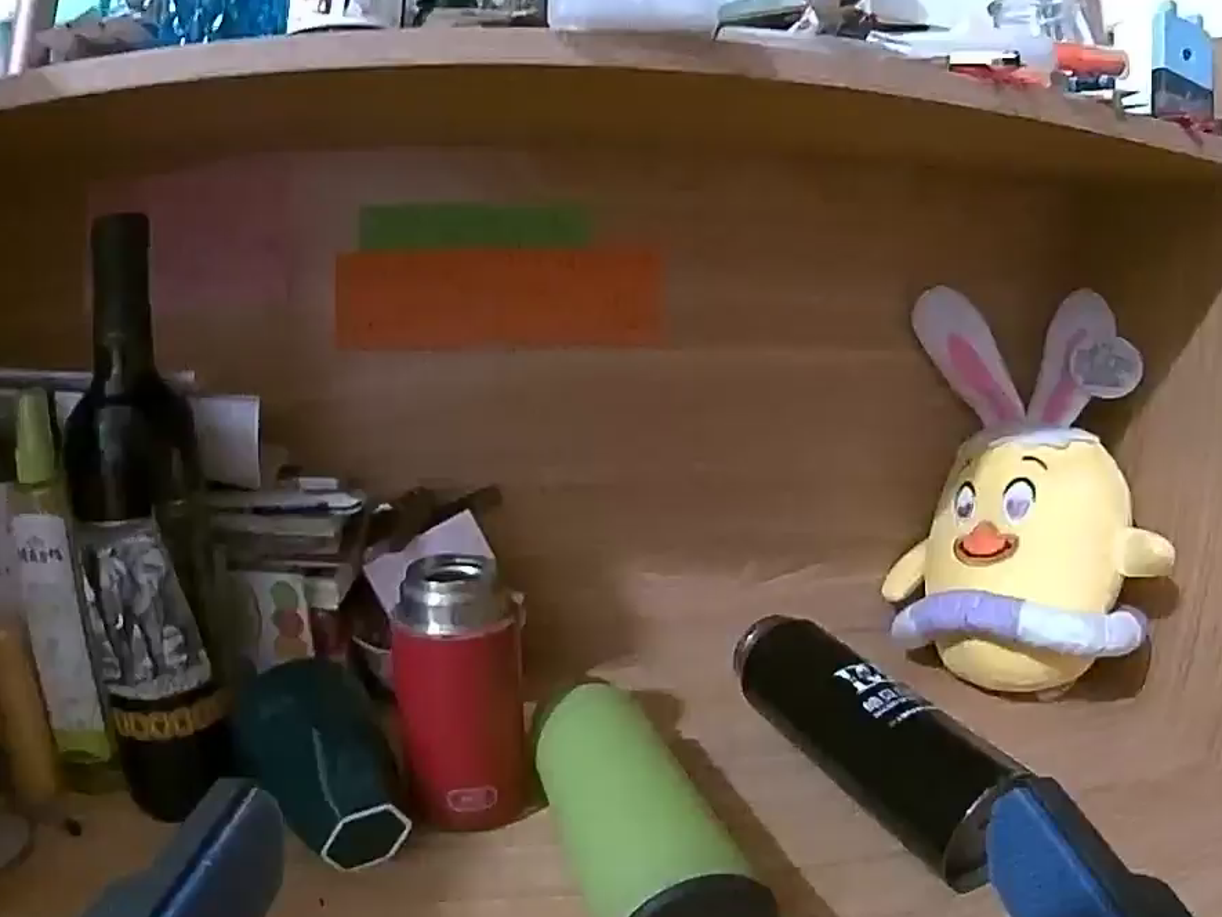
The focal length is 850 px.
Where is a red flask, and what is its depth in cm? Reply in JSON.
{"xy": [456, 703], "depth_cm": 37.1}
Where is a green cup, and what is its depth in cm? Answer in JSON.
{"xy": [653, 848], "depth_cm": 29.7}
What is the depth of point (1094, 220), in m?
0.532
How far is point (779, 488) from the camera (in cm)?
59.4
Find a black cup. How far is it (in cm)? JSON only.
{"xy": [867, 745], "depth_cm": 39.3}
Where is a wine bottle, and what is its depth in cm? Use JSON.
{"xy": [136, 537], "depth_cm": 32.8}
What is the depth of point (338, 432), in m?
0.523
